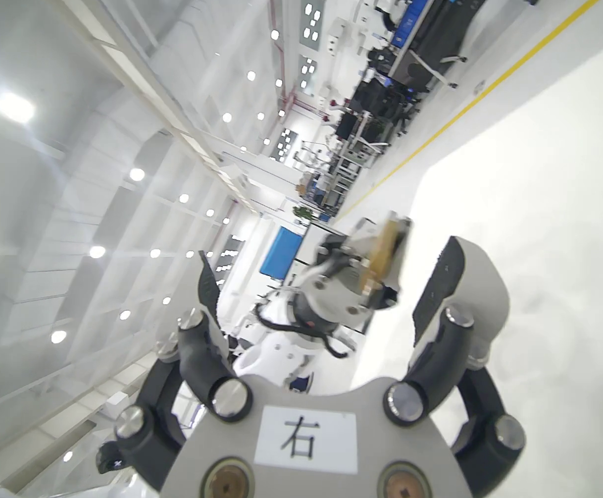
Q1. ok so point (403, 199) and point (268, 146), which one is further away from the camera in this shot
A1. Point (268, 146)

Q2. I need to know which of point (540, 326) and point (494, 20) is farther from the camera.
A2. Point (494, 20)

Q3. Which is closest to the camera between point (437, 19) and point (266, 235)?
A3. Point (437, 19)

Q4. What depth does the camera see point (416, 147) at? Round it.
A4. 3.0 m

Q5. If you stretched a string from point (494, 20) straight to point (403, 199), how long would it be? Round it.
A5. 2.1 m

